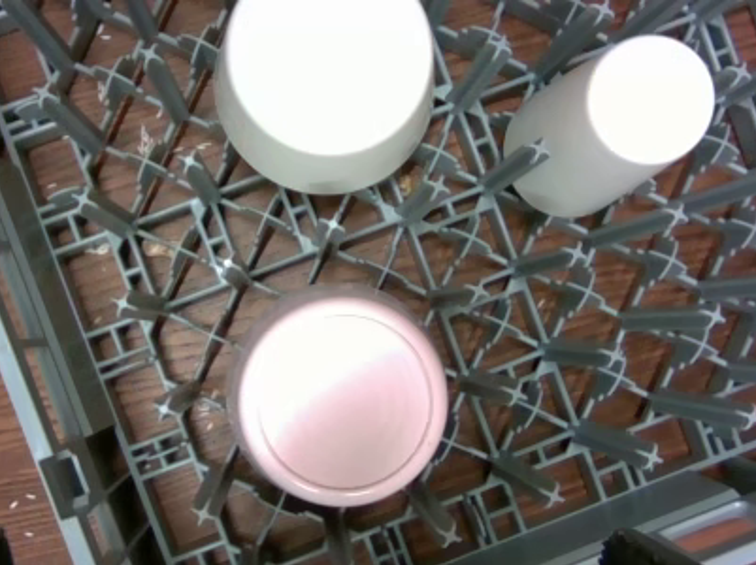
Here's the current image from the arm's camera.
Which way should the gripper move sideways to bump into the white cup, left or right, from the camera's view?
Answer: right
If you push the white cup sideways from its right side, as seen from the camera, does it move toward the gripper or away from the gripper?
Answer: toward the gripper
